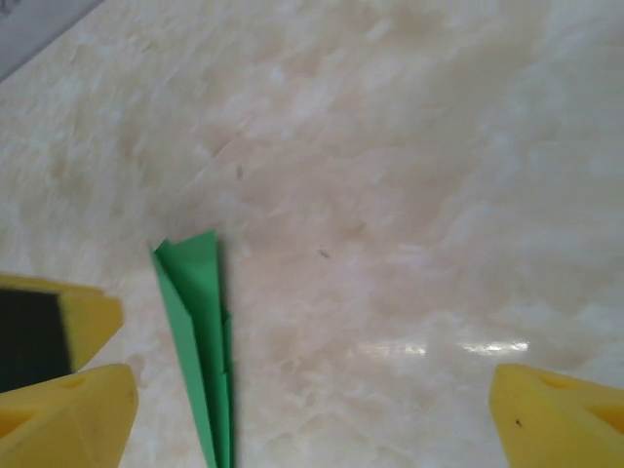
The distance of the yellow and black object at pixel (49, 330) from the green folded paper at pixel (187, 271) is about 14.1 centimetres.
